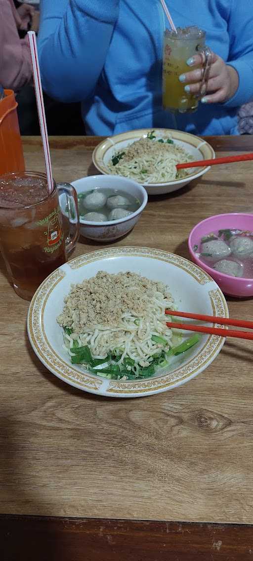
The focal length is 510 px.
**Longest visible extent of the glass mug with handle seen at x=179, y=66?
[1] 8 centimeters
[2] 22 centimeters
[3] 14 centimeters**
[3] 14 centimeters

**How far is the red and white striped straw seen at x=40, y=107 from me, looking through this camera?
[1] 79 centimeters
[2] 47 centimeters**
[2] 47 centimeters

